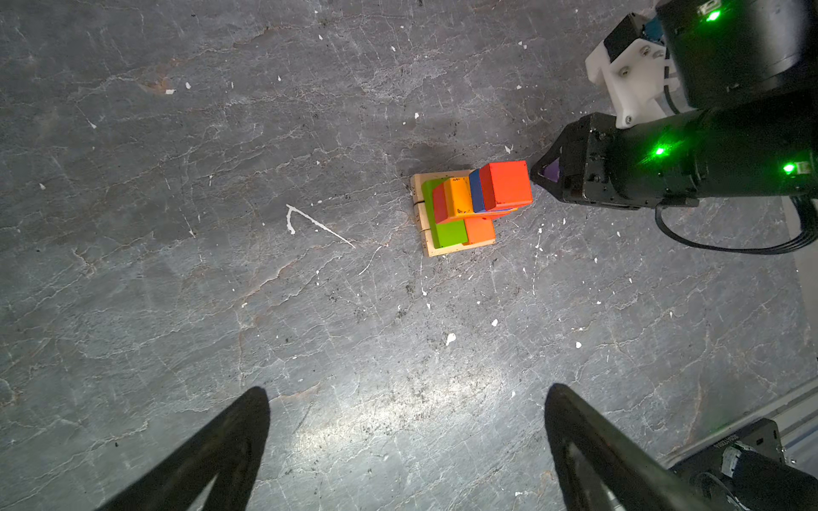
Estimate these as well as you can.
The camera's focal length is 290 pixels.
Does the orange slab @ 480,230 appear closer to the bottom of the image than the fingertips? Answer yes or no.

No

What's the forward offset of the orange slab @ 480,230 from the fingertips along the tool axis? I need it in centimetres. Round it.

19 cm

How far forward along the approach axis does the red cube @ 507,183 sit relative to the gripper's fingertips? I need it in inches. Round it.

5 in

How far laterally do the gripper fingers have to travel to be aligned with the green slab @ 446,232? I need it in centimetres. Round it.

Right by 4 cm

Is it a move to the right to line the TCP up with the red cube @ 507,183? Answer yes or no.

Yes

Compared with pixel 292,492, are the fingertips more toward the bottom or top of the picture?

Top

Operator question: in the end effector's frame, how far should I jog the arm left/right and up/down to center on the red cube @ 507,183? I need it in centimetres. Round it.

Right by 7 cm, then up by 3 cm

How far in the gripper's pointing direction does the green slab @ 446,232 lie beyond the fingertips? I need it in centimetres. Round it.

18 cm

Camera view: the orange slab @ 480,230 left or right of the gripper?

Right

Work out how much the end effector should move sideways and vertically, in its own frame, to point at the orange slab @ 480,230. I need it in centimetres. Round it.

Right by 7 cm, then down by 3 cm

